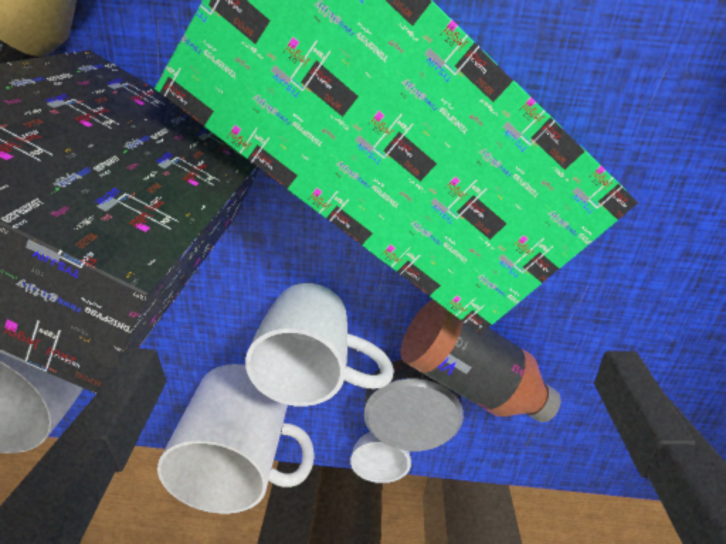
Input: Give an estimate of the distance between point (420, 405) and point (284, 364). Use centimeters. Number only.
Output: 11.8
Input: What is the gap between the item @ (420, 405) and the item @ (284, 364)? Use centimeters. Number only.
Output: 1.5
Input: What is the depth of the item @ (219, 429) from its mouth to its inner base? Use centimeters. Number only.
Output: 8.5
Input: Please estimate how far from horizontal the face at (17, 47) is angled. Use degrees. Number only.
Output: 51
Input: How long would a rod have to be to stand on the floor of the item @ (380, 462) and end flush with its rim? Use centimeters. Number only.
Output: 1.6
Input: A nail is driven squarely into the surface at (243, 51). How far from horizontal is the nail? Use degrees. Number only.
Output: 90
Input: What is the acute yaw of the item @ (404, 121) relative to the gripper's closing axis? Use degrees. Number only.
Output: 40
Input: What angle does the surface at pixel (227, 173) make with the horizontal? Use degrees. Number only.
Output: 90
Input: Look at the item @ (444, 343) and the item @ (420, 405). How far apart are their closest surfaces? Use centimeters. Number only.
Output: 0.5
